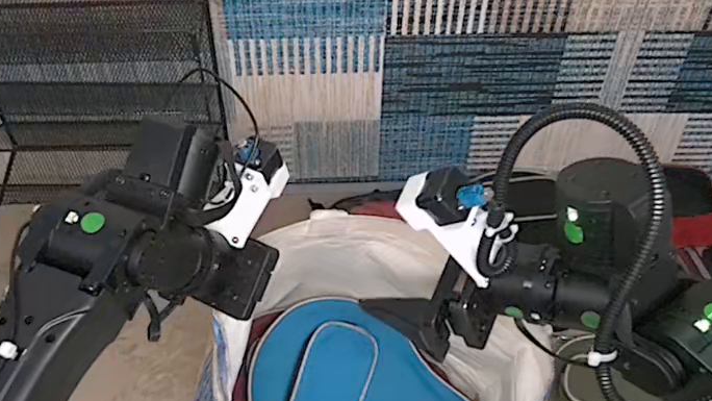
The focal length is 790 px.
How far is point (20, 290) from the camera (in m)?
0.49
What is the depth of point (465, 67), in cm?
111.4
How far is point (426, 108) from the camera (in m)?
1.17
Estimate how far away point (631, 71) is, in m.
1.12
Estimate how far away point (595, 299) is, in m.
0.55
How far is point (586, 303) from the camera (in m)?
0.55
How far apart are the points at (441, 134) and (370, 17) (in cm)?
23.6
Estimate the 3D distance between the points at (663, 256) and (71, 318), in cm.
37.8
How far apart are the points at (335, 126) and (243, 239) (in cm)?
56.5
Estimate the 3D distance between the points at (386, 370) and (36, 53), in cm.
64.4
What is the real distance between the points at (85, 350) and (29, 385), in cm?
3.8
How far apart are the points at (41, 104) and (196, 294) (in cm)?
63.1
